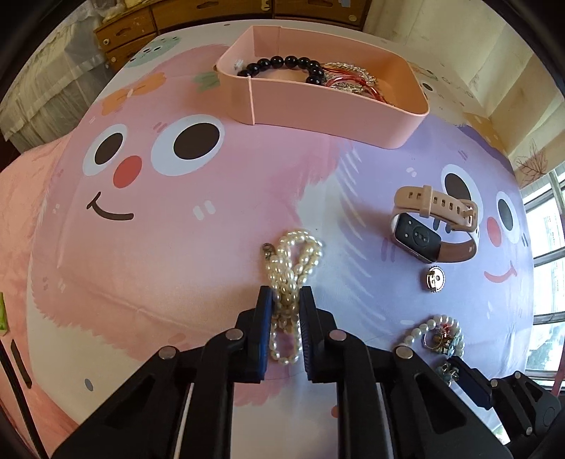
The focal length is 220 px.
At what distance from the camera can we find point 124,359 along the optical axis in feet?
0.374

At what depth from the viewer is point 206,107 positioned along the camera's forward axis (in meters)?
0.172

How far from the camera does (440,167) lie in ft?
0.533

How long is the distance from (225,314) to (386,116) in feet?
0.582

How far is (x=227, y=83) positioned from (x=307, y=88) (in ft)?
0.197

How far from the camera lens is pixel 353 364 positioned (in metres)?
0.060

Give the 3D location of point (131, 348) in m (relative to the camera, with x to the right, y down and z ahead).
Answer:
(-0.110, 0.080, 0.117)

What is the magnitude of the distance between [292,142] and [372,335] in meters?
0.154

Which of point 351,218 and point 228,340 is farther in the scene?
point 351,218

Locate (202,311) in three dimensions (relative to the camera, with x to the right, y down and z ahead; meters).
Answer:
(-0.050, 0.046, 0.127)

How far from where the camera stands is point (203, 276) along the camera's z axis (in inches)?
5.24

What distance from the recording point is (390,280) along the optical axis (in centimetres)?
13.4

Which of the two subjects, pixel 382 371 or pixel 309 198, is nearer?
pixel 382 371

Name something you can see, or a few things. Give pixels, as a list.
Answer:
- pearl strand (292, 261)

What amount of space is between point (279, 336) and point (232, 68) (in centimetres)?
22.6

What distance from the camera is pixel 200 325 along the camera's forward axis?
0.125m

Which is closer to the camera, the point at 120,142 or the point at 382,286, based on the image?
the point at 382,286

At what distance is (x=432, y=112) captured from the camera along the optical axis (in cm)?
18.7
